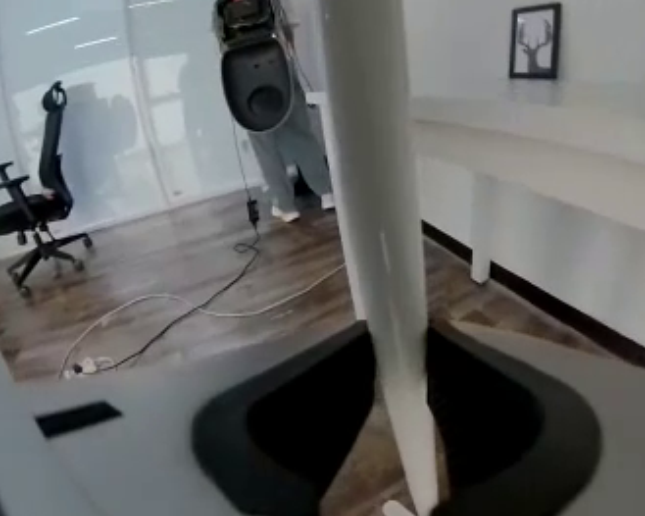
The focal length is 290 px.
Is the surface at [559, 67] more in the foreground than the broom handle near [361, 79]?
No
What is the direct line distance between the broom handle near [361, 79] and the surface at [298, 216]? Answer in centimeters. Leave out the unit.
176.2
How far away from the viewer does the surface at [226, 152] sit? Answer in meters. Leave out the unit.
2.326
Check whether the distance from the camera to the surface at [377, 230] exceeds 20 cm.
No
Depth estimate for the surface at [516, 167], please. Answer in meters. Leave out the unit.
0.186
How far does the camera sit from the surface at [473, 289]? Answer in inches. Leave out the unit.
40.9
